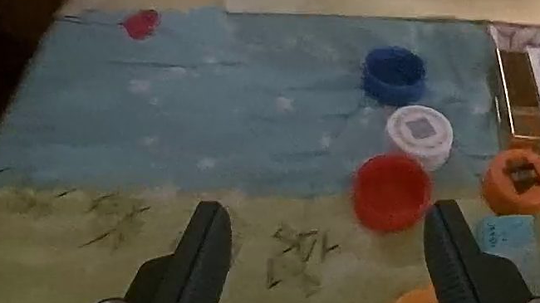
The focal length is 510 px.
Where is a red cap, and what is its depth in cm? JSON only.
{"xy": [393, 188], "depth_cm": 19.3}
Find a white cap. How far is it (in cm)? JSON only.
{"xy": [420, 132], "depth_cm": 21.2}
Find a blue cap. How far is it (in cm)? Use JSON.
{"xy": [393, 72], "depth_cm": 24.4}
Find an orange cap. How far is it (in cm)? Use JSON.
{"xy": [517, 181], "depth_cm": 19.4}
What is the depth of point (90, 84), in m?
0.23
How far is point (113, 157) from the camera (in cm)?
20.1
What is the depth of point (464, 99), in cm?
24.1
